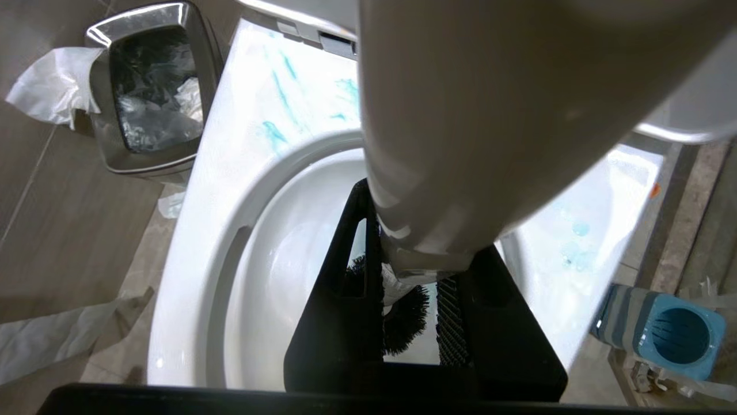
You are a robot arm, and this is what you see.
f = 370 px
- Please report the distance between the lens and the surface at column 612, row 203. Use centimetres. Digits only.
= 32.7
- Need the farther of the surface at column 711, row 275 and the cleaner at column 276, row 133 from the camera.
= surface at column 711, row 275
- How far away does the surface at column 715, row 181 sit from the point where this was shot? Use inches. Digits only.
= 25.8
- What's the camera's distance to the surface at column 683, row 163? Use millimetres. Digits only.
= 694
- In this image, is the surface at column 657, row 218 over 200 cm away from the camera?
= No.
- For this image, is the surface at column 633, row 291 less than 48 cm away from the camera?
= No.
